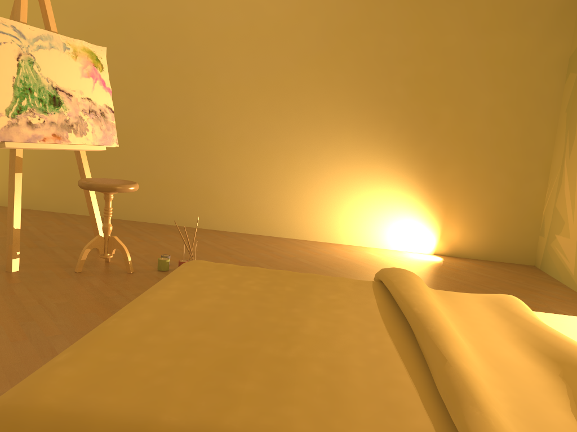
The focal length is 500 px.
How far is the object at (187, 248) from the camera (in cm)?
343.0
